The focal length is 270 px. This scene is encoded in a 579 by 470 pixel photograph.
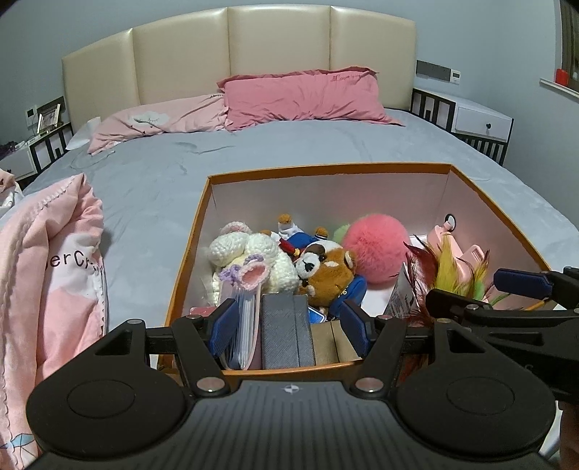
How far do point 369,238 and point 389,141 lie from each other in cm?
61.3

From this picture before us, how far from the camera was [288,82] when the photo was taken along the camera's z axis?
1.003 m

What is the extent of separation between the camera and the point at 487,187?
527mm

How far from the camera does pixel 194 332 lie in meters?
0.088

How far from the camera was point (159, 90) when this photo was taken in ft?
3.371

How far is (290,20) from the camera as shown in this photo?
0.915 m

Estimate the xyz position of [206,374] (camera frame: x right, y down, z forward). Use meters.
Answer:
(-0.023, 0.036, 0.064)

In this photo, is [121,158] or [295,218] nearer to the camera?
[295,218]

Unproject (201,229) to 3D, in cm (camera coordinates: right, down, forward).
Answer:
(-8.0, -1.2, 23.3)

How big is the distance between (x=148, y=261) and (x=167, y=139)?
0.680 metres

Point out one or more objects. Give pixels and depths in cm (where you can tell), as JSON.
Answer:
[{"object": "pink fluffy ball", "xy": [375, 242], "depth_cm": 27.2}, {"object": "orange-rimmed box", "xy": [326, 168], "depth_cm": 28.4}, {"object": "pink blanket", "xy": [47, 271]}, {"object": "white crochet bunny", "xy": [253, 260], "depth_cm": 21.6}, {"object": "brown plush dog", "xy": [326, 269], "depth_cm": 25.2}]

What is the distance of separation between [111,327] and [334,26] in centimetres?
137.4

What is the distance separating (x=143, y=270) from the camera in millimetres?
331

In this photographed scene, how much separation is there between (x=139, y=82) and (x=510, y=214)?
1495 mm

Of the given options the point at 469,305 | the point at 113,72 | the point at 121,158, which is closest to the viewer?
the point at 469,305

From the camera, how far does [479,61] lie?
106.5 centimetres

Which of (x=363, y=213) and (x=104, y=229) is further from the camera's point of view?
(x=104, y=229)

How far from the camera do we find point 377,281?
0.924 ft
